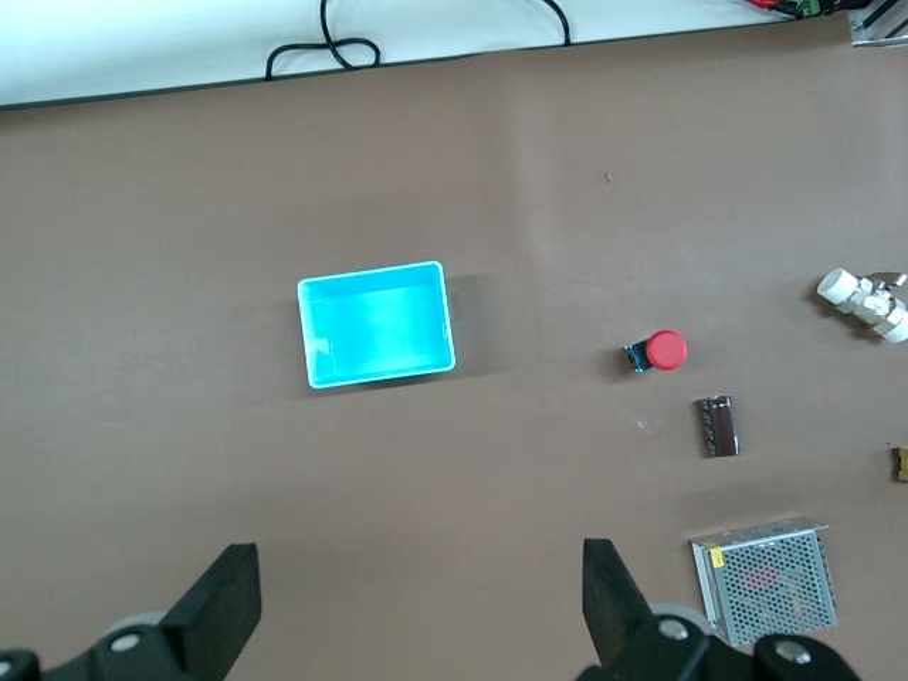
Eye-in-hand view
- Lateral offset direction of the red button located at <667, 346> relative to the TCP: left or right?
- Right.
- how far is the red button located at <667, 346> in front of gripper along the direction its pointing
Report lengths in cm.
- 36.4 cm.
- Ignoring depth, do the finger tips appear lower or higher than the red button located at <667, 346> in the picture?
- Lower.
